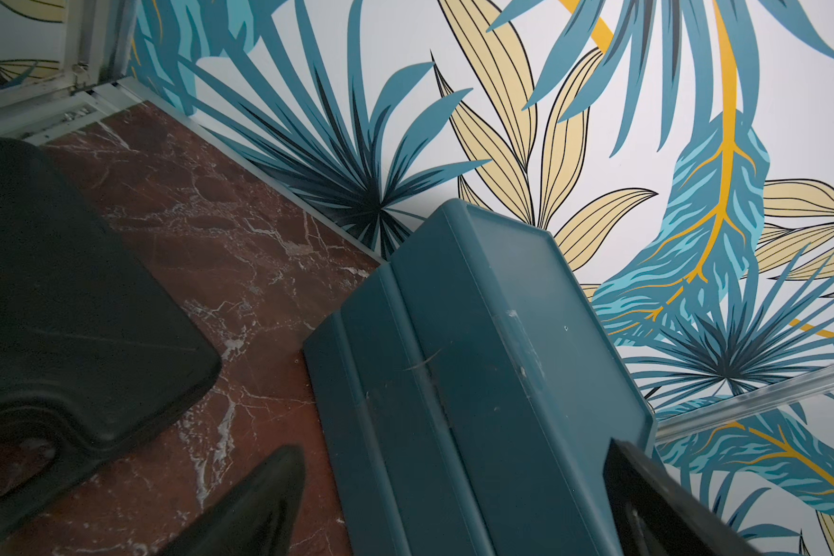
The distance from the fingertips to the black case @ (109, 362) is 207 mm.
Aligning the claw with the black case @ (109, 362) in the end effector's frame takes 191 mm to the left and 32 mm down.
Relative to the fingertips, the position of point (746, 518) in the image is lower.
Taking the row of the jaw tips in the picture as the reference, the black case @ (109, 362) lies above it.
